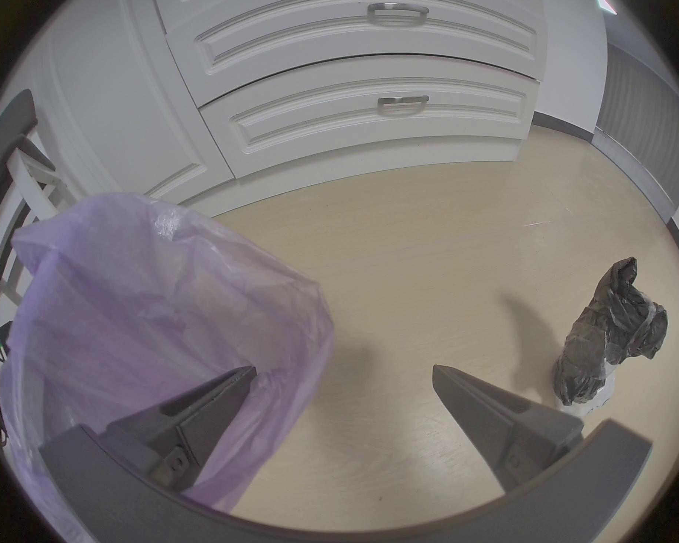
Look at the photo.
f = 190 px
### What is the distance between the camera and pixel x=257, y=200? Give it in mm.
466

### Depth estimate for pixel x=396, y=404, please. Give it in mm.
181

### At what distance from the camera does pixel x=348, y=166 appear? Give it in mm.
426

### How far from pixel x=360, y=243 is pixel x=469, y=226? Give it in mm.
204

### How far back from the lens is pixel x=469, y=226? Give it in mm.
301

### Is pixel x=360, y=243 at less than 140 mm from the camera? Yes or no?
No.

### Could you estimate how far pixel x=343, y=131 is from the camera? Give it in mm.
348

